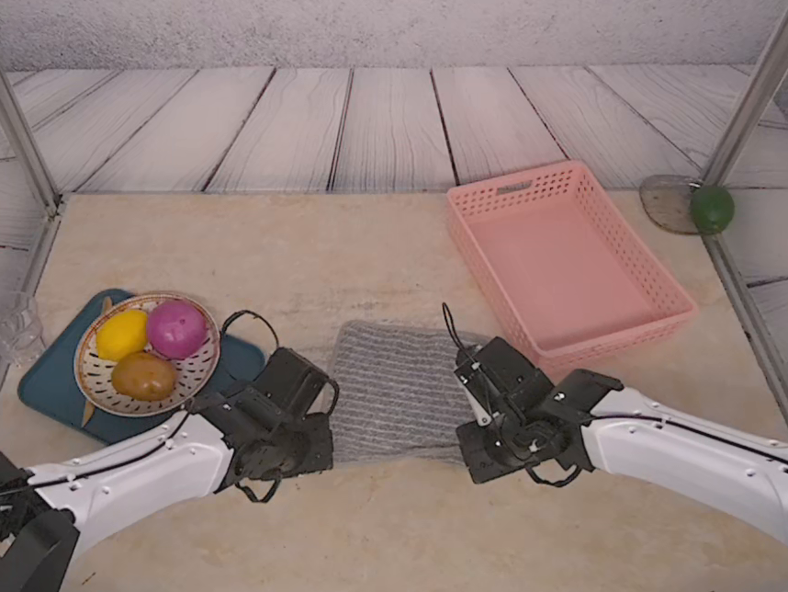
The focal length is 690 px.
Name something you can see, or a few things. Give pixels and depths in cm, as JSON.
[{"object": "green ball", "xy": [713, 209], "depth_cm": 116.4}, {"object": "teal rubber mat", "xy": [53, 383], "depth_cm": 99.1}, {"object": "brown potato fruit", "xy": [146, 376], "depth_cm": 94.0}, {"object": "grey round coaster", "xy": [669, 200], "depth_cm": 122.9}, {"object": "yellow lemon", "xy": [123, 333], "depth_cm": 99.7}, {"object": "purple ball fruit", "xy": [176, 327], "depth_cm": 97.5}]
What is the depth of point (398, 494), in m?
0.895
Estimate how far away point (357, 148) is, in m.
1.194
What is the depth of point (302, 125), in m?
1.158
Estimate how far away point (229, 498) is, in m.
0.889
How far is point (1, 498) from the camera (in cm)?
47.9
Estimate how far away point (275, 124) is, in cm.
116.1
